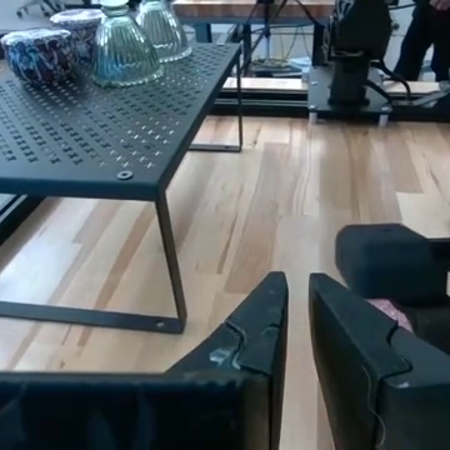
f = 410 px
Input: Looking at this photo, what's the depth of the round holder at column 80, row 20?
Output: Close to 424 mm.
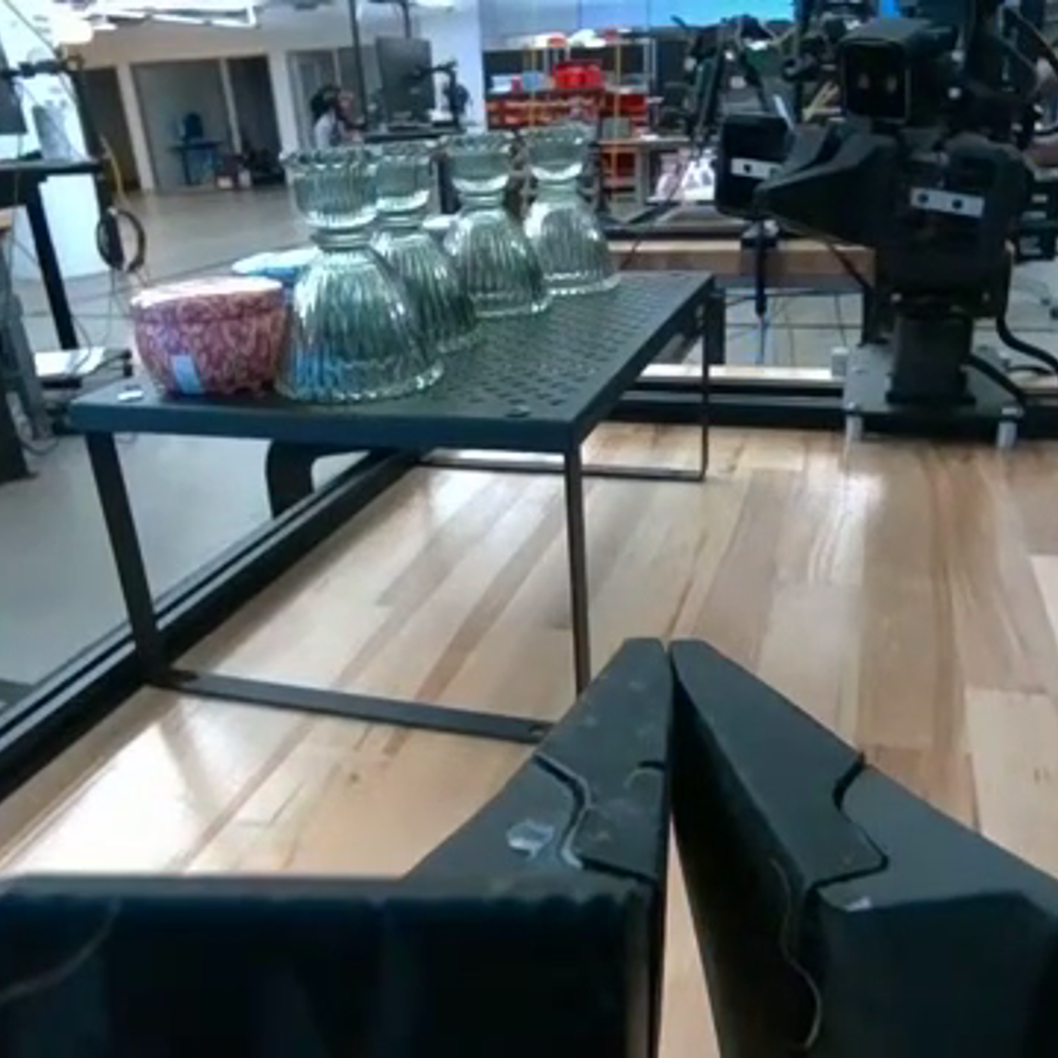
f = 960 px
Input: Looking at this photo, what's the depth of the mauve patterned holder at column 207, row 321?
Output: Close to 369 mm.
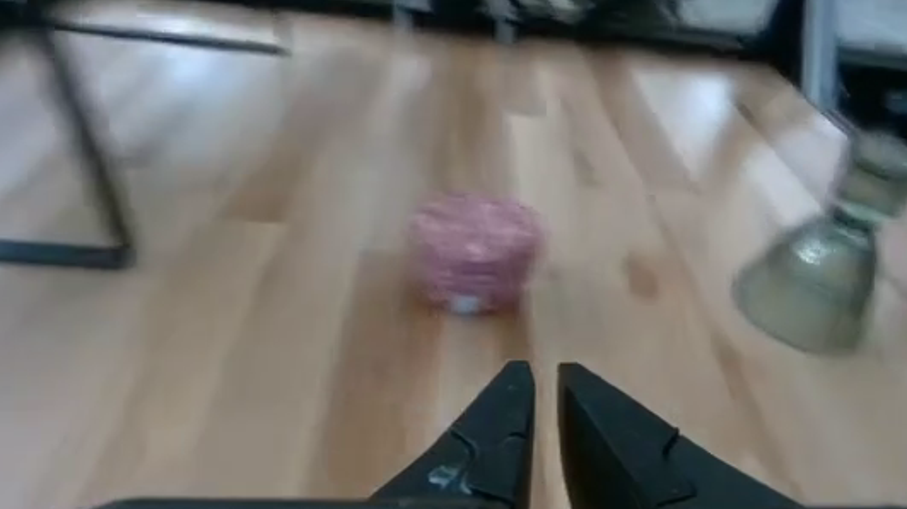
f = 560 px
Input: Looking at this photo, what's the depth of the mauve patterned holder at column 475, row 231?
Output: Close to 247 mm.
